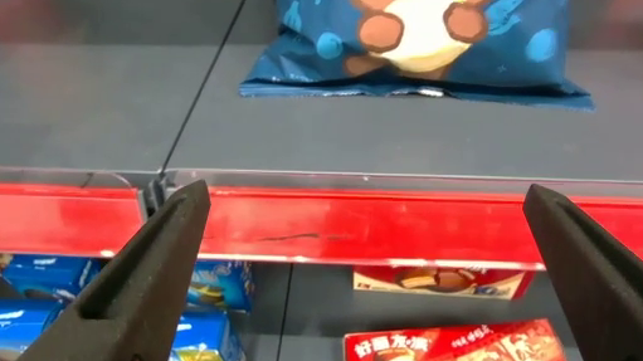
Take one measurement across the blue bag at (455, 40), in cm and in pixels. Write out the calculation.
Real size ≈ 16.1 cm
Endpoints: (279, 34), (566, 45)
Size in pixels = √((566 - 279)² + (45 - 34)²) = 287 px
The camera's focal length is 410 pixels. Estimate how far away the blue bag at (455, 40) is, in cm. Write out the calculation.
Depth = focal length × real size / size in pixels = 410 × 16.1 / 287 = 23.0 cm
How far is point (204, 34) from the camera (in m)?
0.29
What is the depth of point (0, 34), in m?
0.31
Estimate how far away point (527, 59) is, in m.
0.22
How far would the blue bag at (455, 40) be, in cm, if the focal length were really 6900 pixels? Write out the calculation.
Depth = focal length × real size / size in pixels = 6900 × 16.1 / 287 = 387.1 cm
